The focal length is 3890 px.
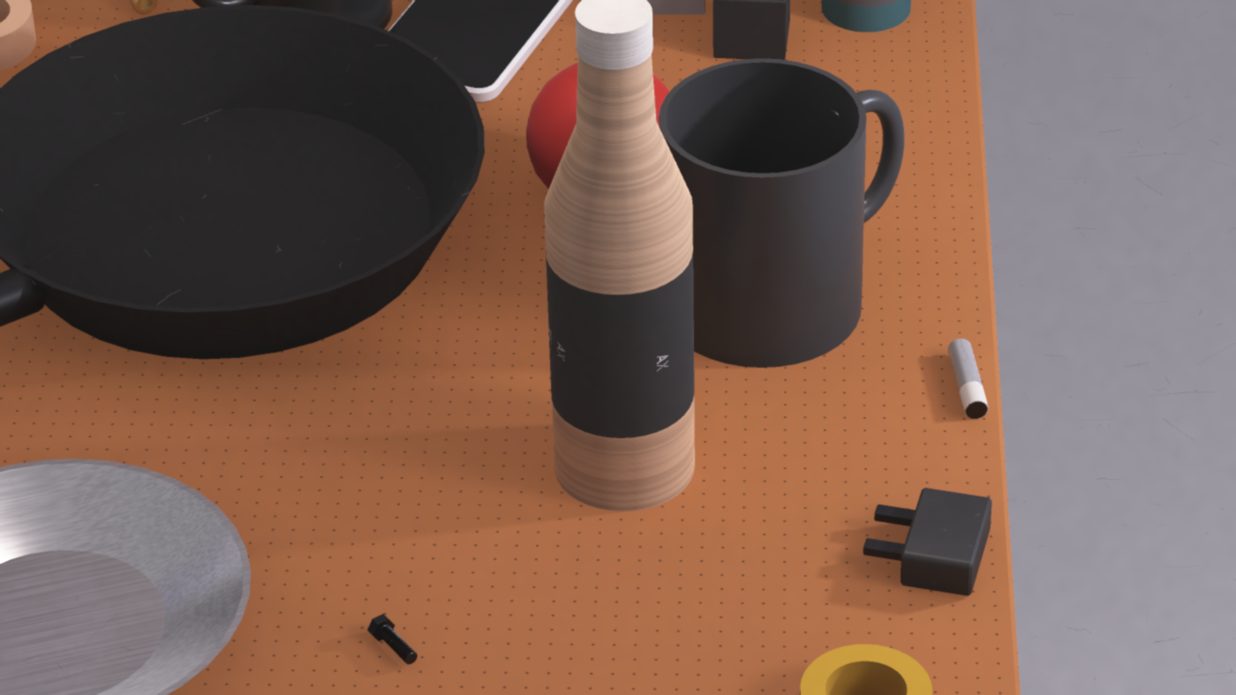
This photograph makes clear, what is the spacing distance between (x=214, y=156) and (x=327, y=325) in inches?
6.09

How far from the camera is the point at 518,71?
1891mm

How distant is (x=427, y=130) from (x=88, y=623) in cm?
34.5

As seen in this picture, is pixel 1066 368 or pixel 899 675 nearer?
pixel 899 675

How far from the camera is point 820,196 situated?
1.658m

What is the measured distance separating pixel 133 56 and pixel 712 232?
13.33 inches

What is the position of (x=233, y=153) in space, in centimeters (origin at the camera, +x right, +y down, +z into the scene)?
(-18.2, -9.1, 183.5)

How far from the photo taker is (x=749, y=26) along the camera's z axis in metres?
1.883

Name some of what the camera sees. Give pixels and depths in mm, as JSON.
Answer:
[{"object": "bolt", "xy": [391, 638], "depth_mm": 1564}, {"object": "plug", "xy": [938, 540], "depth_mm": 1587}]

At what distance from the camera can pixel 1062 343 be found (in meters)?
2.920

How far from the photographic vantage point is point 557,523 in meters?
1.628

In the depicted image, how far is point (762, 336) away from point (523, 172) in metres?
0.185

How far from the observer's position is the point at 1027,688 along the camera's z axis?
8.618ft

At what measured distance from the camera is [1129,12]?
326.9 cm

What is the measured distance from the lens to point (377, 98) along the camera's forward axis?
1.842 meters

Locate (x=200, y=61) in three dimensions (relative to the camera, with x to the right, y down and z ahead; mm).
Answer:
(-200, -137, 1860)

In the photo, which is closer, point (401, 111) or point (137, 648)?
point (137, 648)

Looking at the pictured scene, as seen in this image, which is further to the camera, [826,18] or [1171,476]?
[1171,476]
